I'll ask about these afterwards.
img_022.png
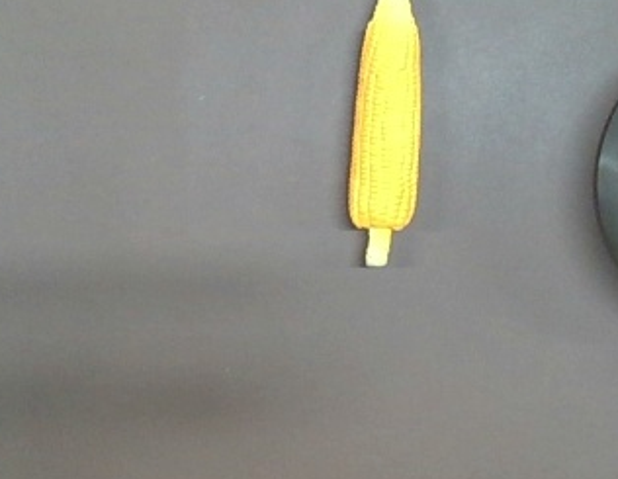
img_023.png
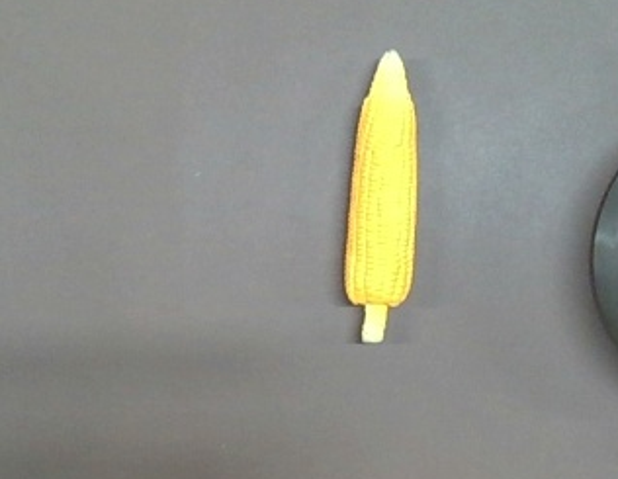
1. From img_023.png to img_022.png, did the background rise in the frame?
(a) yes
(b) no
a
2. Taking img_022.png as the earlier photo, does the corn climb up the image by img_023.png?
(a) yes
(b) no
b
